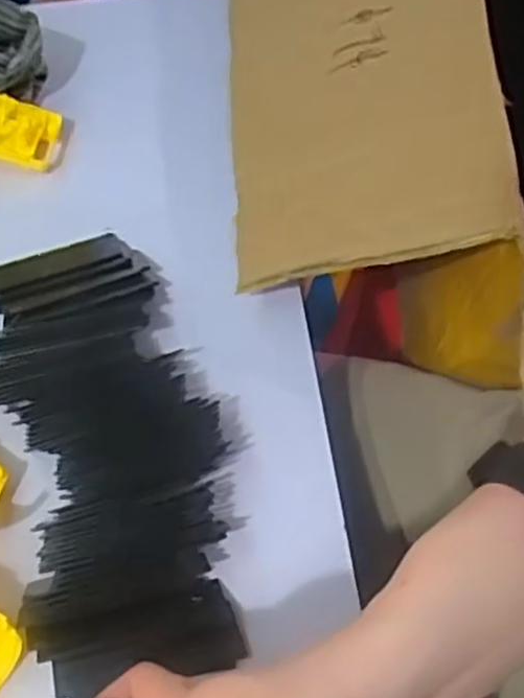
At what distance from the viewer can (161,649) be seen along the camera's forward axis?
0.38 m

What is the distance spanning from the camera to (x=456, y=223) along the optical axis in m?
0.43

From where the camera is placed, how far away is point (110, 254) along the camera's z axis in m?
0.50

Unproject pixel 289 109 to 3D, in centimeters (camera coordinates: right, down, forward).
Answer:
(1.4, -13.8, 50.7)

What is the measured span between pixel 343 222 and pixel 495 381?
0.17 metres

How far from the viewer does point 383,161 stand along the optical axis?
460 mm

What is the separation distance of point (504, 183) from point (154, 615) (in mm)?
282

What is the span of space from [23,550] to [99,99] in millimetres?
332

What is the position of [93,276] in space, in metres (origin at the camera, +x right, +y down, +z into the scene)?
(-0.103, -0.042, 0.480)

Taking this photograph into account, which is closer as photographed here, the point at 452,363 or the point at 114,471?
the point at 114,471

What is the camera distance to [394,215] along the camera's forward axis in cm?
44.4

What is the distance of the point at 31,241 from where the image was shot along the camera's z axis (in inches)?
19.87

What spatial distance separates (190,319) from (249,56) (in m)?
0.18

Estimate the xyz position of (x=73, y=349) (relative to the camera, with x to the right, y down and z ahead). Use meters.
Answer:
(-0.106, 0.001, 0.436)

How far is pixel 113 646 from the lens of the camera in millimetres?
370

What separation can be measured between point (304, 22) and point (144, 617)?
14.74 inches

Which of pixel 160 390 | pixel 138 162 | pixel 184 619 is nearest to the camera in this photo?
pixel 184 619

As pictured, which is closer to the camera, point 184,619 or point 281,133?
point 184,619

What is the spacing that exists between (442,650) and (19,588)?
0.23 metres

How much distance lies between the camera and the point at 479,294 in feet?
1.62

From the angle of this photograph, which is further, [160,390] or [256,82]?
[256,82]

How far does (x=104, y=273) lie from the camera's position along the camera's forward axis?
48.4cm

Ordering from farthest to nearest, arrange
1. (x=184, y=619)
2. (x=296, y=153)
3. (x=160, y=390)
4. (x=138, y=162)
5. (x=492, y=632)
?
(x=138, y=162) > (x=296, y=153) > (x=160, y=390) > (x=184, y=619) > (x=492, y=632)
